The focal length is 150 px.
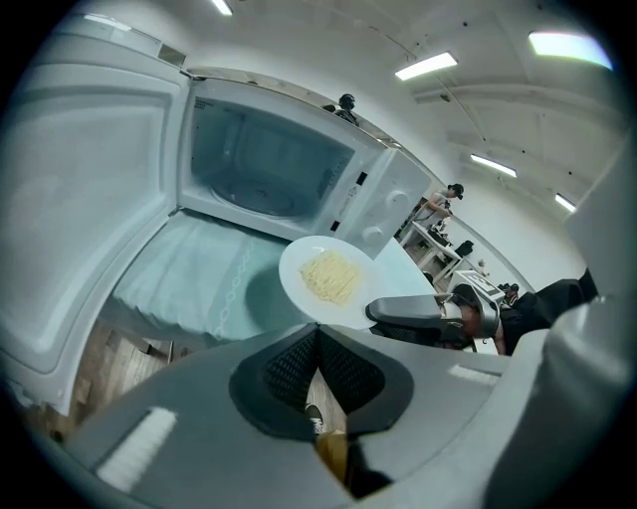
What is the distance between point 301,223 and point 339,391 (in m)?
0.294

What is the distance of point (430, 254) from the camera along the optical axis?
5.610 feet

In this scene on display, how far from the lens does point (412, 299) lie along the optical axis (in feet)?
0.507

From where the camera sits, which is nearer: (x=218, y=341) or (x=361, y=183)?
(x=218, y=341)

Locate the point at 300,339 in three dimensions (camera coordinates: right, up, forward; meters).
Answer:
(-0.012, -0.055, 0.086)

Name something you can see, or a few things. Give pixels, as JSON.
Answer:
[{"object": "plate", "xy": [323, 279]}]

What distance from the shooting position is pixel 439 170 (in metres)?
3.679

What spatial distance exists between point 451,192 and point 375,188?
9.289ft

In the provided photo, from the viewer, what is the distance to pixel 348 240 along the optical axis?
0.921ft

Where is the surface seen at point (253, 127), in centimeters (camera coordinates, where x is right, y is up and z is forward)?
(-19.3, 37.0, 34.7)

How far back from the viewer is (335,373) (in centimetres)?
7.8

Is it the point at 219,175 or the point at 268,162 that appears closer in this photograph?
the point at 219,175

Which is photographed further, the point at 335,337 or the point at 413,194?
the point at 413,194

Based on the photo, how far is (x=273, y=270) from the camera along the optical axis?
0.826ft

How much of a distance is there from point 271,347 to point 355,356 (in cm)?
4.3

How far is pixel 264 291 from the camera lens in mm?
214

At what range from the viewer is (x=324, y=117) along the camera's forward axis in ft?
0.579

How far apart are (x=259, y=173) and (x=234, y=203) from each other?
223 millimetres
